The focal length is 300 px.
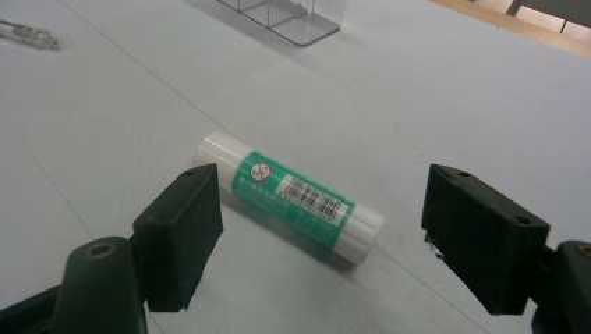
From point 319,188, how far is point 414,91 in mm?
142

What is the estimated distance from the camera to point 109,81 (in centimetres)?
21.8

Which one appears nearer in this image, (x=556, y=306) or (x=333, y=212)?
(x=556, y=306)

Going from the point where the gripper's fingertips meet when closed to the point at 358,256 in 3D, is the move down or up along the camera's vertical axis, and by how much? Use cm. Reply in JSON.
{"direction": "down", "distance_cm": 3.3}

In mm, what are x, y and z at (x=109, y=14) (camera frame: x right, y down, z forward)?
(-172, -141, 279)

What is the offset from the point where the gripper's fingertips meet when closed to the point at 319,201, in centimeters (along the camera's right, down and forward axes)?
(0.2, 0.9, 2.4)

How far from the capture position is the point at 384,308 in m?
0.134

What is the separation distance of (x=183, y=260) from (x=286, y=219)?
7.5 centimetres

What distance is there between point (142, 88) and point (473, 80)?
260mm

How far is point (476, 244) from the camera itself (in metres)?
0.076

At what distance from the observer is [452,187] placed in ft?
0.275

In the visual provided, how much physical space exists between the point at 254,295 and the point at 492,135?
0.190m

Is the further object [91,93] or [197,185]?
[91,93]

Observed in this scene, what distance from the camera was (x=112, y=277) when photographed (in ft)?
0.181

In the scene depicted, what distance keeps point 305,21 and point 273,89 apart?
0.281 ft

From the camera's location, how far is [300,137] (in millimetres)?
196

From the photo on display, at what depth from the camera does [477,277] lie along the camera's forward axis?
76 millimetres

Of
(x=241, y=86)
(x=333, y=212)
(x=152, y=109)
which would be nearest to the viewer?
(x=333, y=212)

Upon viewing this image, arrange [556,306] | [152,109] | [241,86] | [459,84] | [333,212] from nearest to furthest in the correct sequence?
[556,306] → [333,212] → [152,109] → [241,86] → [459,84]

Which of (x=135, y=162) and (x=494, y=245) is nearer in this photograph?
(x=494, y=245)

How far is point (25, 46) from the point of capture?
23.8 centimetres

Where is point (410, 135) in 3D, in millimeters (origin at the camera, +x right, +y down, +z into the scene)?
(78, -21, 204)

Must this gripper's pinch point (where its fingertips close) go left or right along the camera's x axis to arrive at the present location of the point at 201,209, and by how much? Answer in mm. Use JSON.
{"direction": "left", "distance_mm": 34}

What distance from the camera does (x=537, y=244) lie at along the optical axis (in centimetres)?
6.6

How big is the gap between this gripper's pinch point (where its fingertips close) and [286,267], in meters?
0.052

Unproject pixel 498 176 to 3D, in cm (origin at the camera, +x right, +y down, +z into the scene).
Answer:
(12.6, 0.6, 18.6)

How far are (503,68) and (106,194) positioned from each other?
1.044 ft
